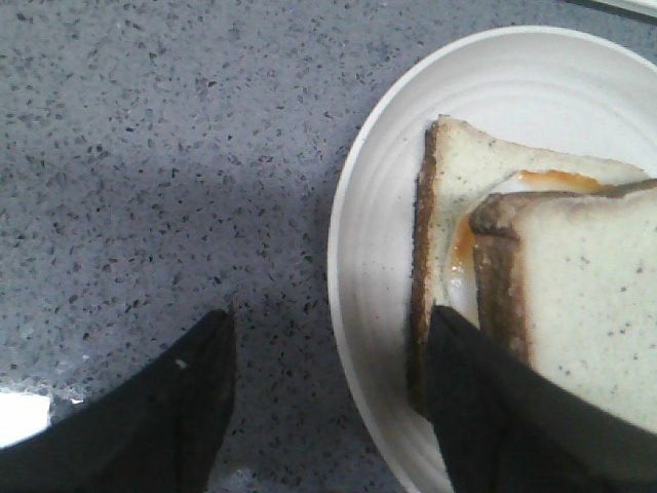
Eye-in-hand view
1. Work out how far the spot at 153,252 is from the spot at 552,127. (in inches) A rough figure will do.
approx 7 inches
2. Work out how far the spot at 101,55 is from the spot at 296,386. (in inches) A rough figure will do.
approx 5 inches
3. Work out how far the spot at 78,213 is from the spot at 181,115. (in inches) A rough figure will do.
approx 2 inches
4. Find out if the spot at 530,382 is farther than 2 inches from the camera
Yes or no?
yes
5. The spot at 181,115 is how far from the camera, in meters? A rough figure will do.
0.18 meters.
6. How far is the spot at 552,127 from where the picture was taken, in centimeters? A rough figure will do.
Roughly 22 centimeters.
